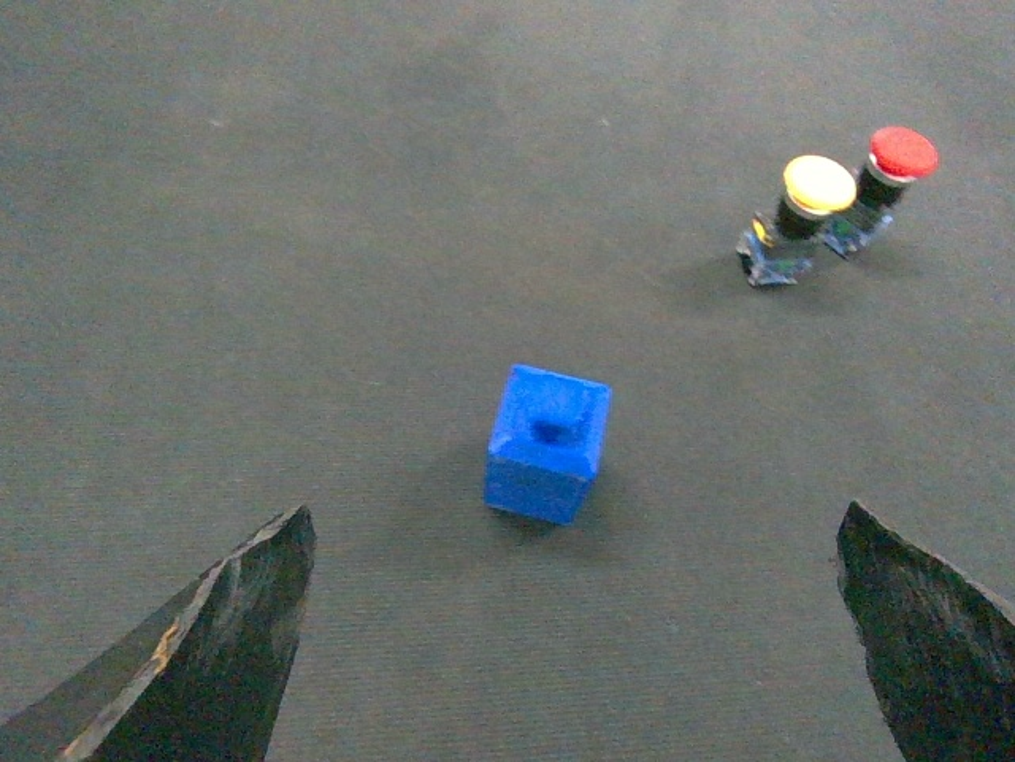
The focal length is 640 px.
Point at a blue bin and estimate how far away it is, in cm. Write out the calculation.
Position in the image: (547, 435)
Opposite edges: (492, 431), (598, 458)
Apparent span = √((598 − 492)² + (458 − 431)²) = 109 px
Actual span ≈ 4.6 cm
Depth = focal length × actual span / apparent span = 640 × 4.6 / 109 = 27.0 cm
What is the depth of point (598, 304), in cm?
40.4
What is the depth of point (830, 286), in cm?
42.8
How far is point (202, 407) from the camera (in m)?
0.348
